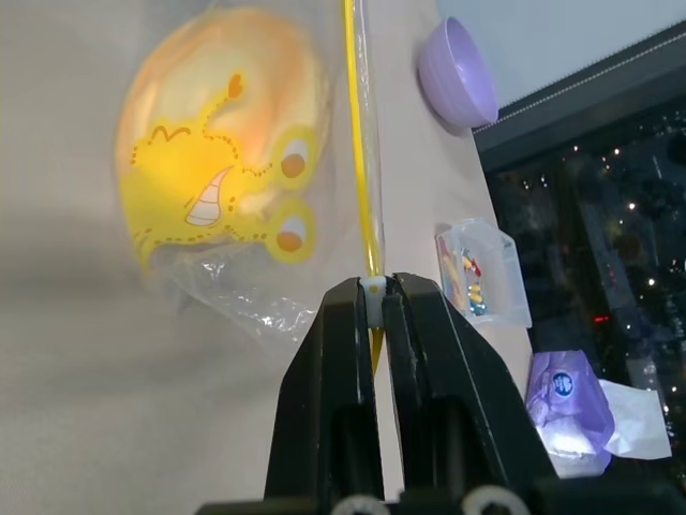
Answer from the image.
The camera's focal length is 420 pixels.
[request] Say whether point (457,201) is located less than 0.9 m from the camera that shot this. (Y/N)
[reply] Y
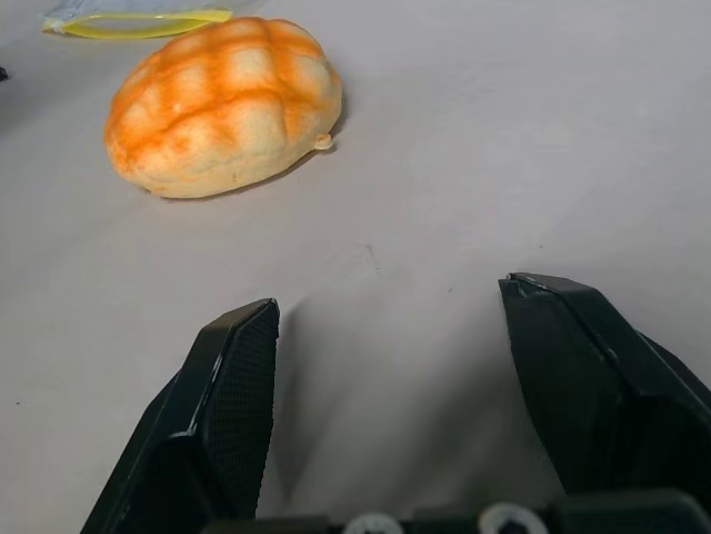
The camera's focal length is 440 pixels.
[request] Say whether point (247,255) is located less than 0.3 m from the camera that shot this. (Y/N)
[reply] Y
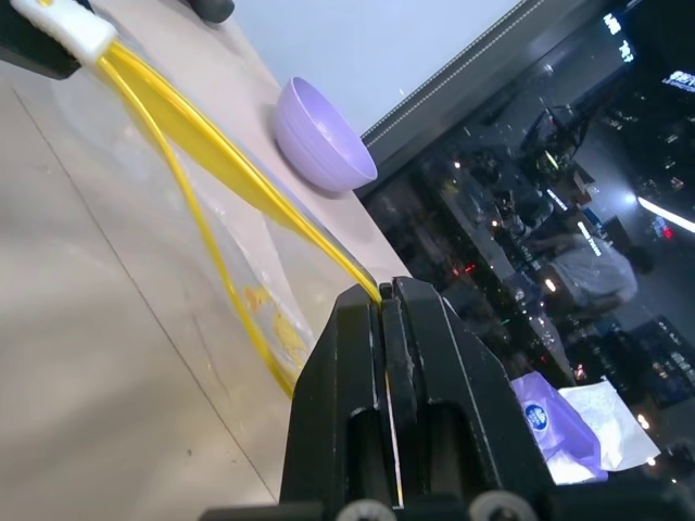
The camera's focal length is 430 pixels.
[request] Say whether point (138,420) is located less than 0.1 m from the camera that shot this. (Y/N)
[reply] N
